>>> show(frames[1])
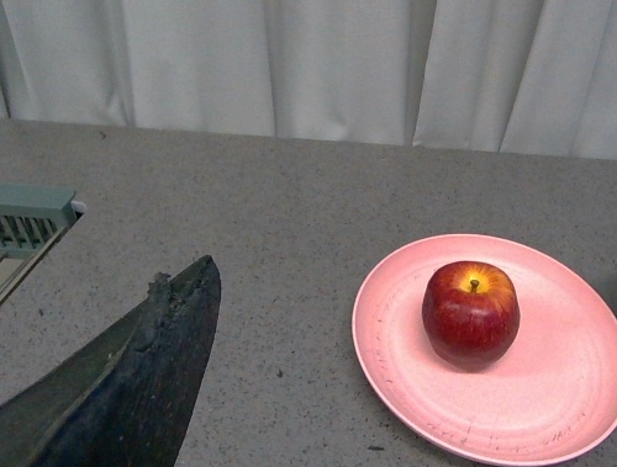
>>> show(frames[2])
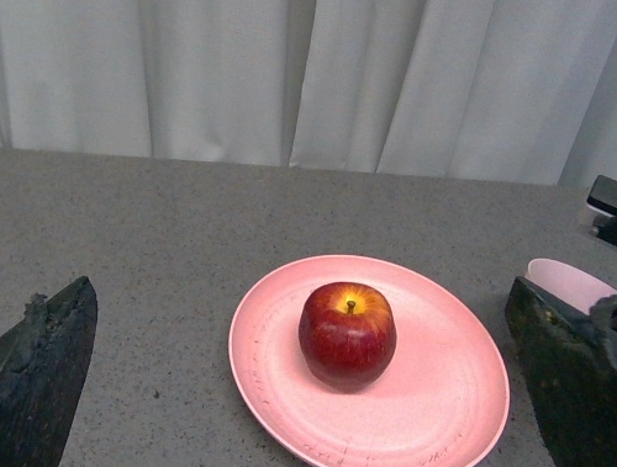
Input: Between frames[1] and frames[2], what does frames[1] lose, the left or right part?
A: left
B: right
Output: B: right
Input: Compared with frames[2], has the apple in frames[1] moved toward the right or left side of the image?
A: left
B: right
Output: B: right
